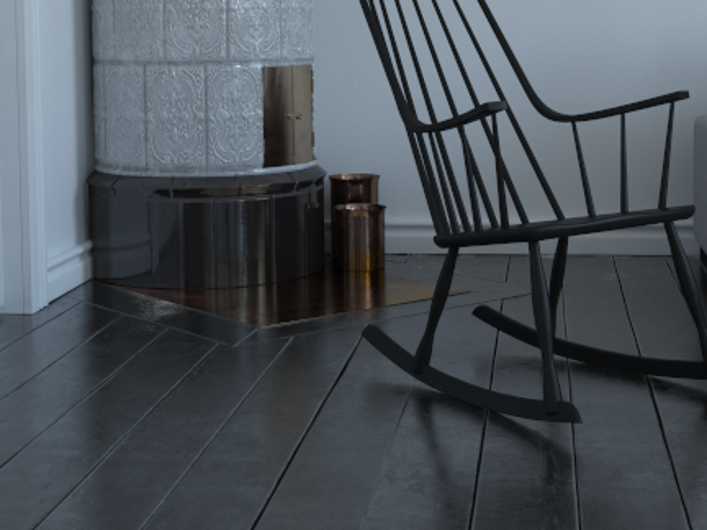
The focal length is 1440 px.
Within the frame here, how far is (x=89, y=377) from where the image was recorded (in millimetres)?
3334

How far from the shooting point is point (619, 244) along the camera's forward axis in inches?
192

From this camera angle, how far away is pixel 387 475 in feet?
8.51

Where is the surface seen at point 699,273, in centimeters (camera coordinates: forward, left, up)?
(450, -109, -3)

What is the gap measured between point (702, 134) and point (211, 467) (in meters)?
2.29

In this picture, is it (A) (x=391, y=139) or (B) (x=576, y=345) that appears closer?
(B) (x=576, y=345)

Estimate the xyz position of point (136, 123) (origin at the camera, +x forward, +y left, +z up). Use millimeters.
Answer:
(4369, 654, 429)

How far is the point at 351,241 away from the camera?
15.2ft

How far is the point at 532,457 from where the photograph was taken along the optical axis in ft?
8.77

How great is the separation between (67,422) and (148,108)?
1584 mm

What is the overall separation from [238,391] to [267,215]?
1295mm

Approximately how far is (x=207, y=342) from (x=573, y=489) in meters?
1.40

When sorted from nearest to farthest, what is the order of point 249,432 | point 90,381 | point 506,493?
point 506,493 → point 249,432 → point 90,381

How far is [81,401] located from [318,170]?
166cm

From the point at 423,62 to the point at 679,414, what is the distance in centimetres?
222

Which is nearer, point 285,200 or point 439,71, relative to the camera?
point 439,71

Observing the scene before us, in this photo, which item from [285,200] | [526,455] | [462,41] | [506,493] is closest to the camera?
[506,493]

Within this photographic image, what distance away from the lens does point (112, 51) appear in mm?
4391

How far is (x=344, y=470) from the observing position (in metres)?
2.63

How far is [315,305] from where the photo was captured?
410cm

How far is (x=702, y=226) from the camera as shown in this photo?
4.41 metres

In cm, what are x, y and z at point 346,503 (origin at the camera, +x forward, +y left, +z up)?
(245, 1, -39)

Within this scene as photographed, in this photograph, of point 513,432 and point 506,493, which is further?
point 513,432
